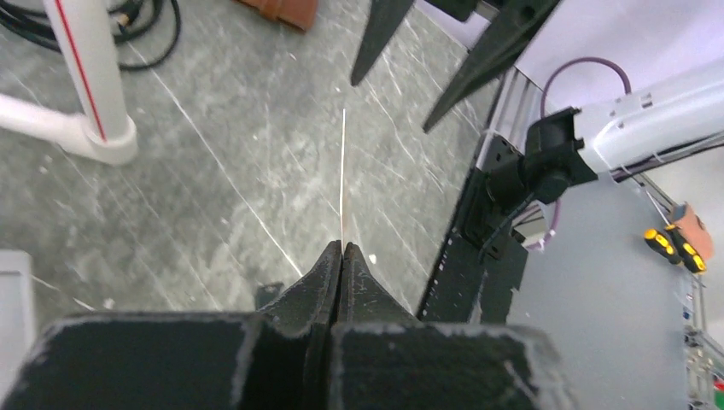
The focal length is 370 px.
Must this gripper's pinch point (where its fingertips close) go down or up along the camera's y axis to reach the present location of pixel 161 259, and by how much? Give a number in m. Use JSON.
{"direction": "down", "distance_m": 0.027}

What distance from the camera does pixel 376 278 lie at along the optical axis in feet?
1.321

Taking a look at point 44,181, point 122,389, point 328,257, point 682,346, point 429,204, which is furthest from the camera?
point 682,346

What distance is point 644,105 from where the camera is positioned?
35.3 cm

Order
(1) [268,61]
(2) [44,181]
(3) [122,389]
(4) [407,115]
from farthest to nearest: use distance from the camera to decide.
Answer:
(4) [407,115] > (1) [268,61] > (2) [44,181] > (3) [122,389]

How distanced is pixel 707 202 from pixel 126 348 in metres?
1.143

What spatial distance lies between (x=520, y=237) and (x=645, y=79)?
0.360 meters

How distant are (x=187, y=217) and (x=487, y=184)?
0.381 metres

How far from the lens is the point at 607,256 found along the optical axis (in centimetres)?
61.1

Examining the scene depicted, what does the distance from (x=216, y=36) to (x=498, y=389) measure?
1.535 feet

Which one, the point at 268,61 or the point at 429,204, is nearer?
the point at 268,61

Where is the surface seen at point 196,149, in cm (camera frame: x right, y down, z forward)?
(-16.1, -5.7, 35.9)

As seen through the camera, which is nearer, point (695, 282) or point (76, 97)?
point (76, 97)

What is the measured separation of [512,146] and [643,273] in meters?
0.344

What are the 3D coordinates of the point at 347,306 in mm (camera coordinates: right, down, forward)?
(-3, 23, 84)

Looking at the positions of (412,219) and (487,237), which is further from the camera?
(487,237)

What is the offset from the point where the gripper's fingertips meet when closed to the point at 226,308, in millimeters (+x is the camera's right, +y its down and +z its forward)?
(-112, 72, 175)

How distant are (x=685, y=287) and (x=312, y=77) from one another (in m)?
0.788

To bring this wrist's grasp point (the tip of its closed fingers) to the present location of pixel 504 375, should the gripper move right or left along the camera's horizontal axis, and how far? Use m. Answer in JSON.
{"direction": "right", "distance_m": 0.018}

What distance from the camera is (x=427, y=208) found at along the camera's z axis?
468 millimetres

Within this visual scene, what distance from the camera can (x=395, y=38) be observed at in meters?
0.553

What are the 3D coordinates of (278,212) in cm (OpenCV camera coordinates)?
(-8.4, 0.5, 37.6)

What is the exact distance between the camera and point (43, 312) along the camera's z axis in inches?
10.51

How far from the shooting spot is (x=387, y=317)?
0.254 ft

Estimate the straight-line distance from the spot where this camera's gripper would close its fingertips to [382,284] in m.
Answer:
0.264

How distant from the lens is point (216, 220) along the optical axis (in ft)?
1.132

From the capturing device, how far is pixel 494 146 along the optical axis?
1.841ft
